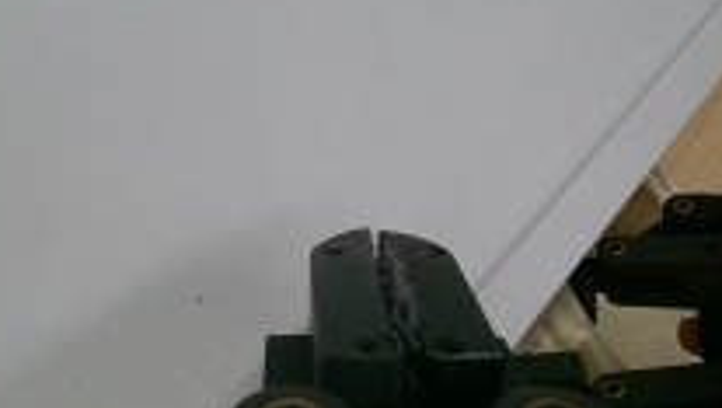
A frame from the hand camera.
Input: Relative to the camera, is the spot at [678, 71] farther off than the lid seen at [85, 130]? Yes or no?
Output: Yes
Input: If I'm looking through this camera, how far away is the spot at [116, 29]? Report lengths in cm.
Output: Around 12.8 centimeters
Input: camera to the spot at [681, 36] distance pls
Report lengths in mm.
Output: Around 163 millimeters
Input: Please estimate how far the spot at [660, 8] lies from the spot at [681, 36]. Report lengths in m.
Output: Around 0.008 meters
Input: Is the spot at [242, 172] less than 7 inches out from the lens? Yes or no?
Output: Yes
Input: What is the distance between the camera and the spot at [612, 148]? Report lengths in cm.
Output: Around 14.1 centimeters
